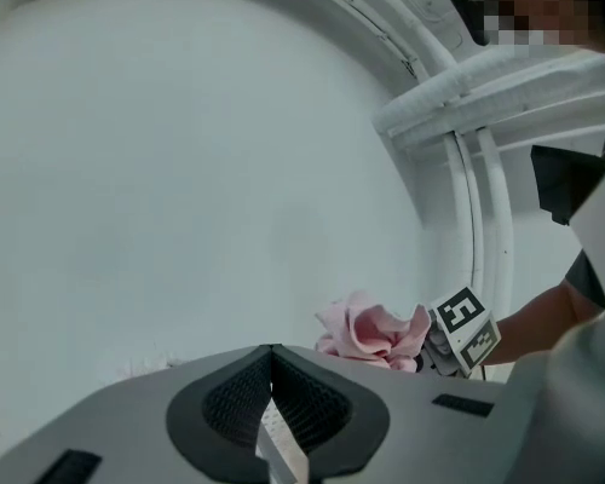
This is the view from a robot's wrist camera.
Prompt: Could you tell me how far apart the spot at pixel [375, 215] and the spot at pixel [206, 309] really are in mm? Reply in plain English.
Response: 689 mm

Prompt: Could you tell me how far apart the spot at pixel [287, 366] and the spot at pixel [326, 223] really are in mm? Reply in plain English.
Response: 506 mm

Prompt: Could you tell me how far apart the spot at pixel [140, 278] and the spot at pixel [359, 278] really are in mm? Reply in plain English.
Response: 643 mm

Prompt: i need the depth for the spot at pixel [359, 278]
In mm, please. Reply in plain English.
Response: Roughly 641 mm.

Prompt: Tell me: the spot at pixel [206, 309] or the spot at pixel [228, 108], which is nearer the camera? Reply in plain English.
Response: The closer one is the spot at pixel [206, 309].

